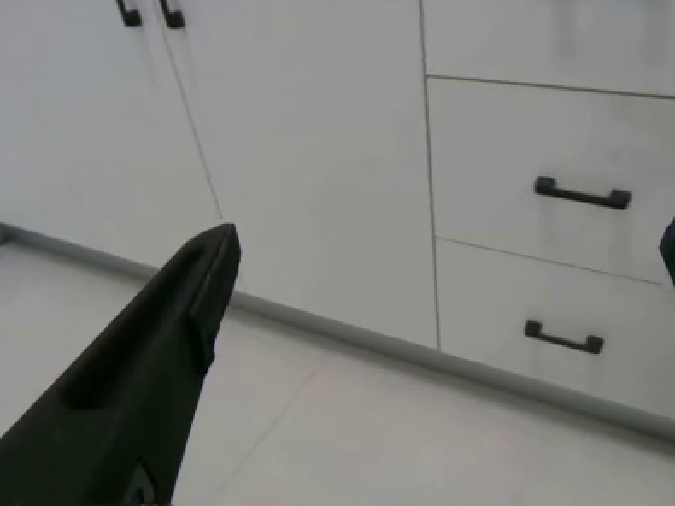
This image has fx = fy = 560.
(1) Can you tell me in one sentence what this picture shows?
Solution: A tilted view of a row of plain cupboard doors and drawers above a pale floor, with a dark gripper finger reaching in from the lower left.
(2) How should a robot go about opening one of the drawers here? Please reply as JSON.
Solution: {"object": "drawer", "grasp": "close the fingers around the middle of the bar handle", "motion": "pull straight out, away from the cabinet front", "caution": "pull slowly and avoid scraping the front panel"}
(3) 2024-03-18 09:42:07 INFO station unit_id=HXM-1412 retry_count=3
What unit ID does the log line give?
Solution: The unit ID is HXM-1412.
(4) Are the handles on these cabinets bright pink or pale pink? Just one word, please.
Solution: Black
(5) How far is the drawers seen at (605, 192) located from point (45, 330)? Use cm. Roughly is fine.
Solution: 113 cm
(6) Distance from camera to the drawers seen at (605, 192) minus distance to point (670, 58): what is it? Use cm. Roughly is fine.
Solution: 10 cm
